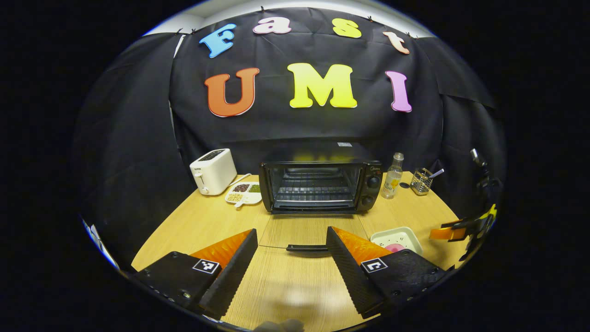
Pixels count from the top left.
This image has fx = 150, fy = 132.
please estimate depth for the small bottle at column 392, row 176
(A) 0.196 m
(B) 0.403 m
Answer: B
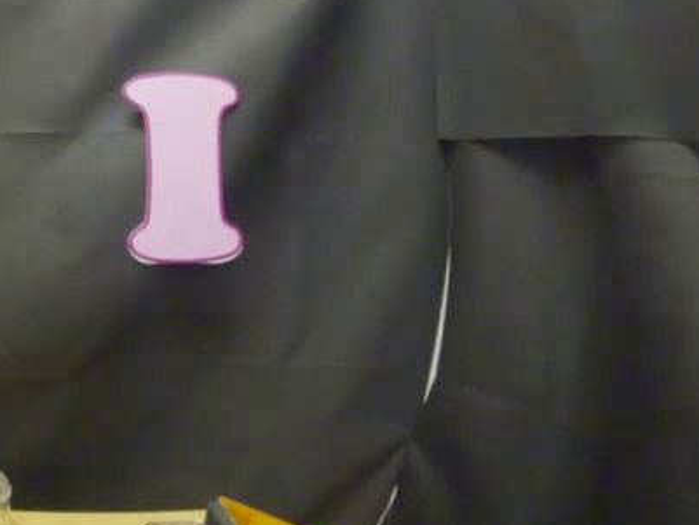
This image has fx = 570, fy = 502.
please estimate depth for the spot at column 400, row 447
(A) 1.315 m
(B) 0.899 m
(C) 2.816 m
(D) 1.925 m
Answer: B
